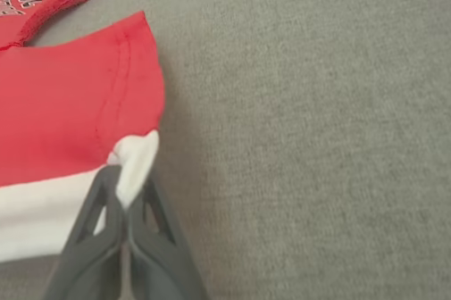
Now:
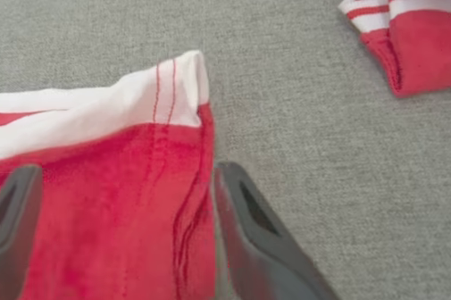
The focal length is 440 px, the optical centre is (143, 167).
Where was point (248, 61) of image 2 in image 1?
[386, 24]
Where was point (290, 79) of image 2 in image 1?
[434, 34]
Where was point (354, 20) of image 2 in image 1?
out of view
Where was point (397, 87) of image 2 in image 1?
out of view
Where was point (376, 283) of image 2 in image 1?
out of view
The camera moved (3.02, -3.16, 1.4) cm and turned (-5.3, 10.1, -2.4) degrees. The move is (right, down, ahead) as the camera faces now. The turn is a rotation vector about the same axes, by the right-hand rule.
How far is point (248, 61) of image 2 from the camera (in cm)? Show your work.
In image 1: (386, 24)
Lens distortion: small
Corrected for the turn = (386, 24) rotated by (5.3, -10.1, 2.4) degrees = (305, -1)
Disparity in y = -1 − 61 = -62 px
Pixels from centre = -1 − 167 = -168 px
Depth = (focal length × move down − pixels from centre × move ahead) / disparity = (440 × (-3.16) − (-168) × 1.4) / (-62) = (-1390.4 − (-235.2)) / (-62) = -1155.2 / (-62) = 18.6 cm
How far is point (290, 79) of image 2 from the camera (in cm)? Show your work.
In image 1: (434, 34)
Lens distortion: too large to triangulate
Depth by eye ≈ 17.6 cm
